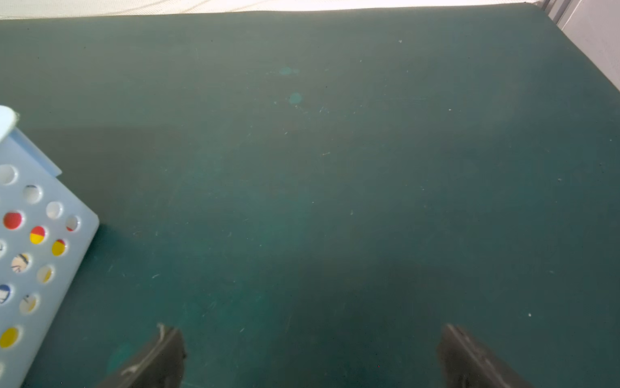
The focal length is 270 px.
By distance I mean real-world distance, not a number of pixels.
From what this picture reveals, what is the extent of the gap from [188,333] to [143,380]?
0.09 metres

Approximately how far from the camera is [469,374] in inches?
2.93

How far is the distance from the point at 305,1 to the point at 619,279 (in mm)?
412

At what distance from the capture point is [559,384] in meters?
0.14

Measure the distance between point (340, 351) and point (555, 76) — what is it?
0.32m

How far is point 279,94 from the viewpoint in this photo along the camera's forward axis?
267 mm

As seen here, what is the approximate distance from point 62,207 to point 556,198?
322 mm

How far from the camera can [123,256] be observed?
0.18m

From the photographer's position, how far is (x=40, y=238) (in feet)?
0.48

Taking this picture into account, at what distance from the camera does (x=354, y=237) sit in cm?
18.2

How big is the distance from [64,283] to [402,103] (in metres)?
0.28

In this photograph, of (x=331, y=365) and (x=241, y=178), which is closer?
(x=331, y=365)

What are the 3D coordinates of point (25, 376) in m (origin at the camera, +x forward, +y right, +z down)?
(0.139, -0.148, 0.088)

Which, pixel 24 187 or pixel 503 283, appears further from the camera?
pixel 503 283

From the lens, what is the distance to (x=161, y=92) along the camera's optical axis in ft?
0.89

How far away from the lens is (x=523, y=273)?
0.548 ft

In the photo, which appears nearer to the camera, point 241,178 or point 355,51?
point 241,178

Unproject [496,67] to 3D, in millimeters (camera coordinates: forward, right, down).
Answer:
(286, 192, -122)

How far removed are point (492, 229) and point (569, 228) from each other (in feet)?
0.16

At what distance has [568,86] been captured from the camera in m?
0.27

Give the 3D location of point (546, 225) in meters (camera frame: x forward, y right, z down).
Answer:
(0.184, 0.156, 0.019)

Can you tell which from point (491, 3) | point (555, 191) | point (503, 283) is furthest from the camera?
point (491, 3)

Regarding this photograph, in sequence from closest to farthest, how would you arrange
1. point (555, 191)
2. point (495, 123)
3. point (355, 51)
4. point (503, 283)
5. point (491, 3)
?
point (503, 283), point (555, 191), point (495, 123), point (355, 51), point (491, 3)
